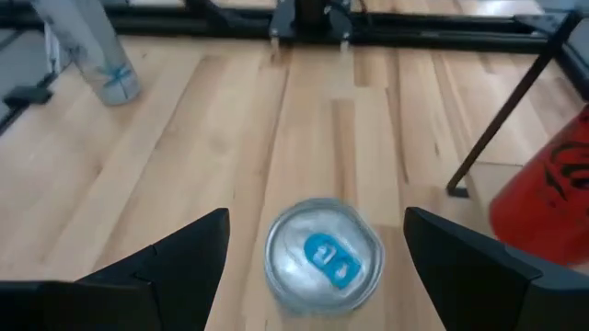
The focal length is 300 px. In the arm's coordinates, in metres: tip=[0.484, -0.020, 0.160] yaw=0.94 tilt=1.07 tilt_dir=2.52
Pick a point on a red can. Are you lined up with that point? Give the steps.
Red can: at (538, 211)
Going straight down, the gripper lands at: (317, 250)
Error right in the image ≈ 0.140 m
Error up in the image ≈ 0.042 m
Image right, in the arm's axes = (cos(yaw), sin(yaw)) = (cos(0.94), sin(0.94)) = (0.590, 0.808)
Image up, in the arm's axes = (-sin(yaw), cos(yaw)) = (-0.808, 0.590)
Move = error right · image right + error up · image up = 0.140 · (0.590, 0.808) + 0.042 · (-0.808, 0.590) = (0.049, 0.138) m
New position = tip + move = (0.484, -0.020) + (0.049, 0.138) = (0.533, 0.118) m
Distance to move = √(0.049² + 0.138²) = 0.146 m
Lined up (within 0.02 m)? 0.146 ≥ 0.02, so no
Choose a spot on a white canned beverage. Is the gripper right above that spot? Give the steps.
White canned beverage: at (76, 18)
Going straight down, the gripper lands at: (317, 250)
Error right in the image ≈ -0.233 m
Error up in the image ≈ 0.255 m
Image right, in the arm's axes = (cos(yaw), sin(yaw)) = (cos(0.94), sin(0.94)) = (0.590, 0.808)
Image up, in the arm's axes = (-sin(yaw), cos(yaw)) = (-0.808, 0.590)
Move = error right · image right + error up · image up = -0.233 · (0.590, 0.808) + 0.255 · (-0.808, 0.590) = (-0.344, -0.038) m
New position = tip + move = (0.484, -0.020) + (-0.344, -0.038) = (0.140, -0.058) m
Distance to move = √((-0.344)² + (-0.038)²) = 0.346 m
Lined up (within 0.02 m)? 0.346 ≥ 0.02, so no
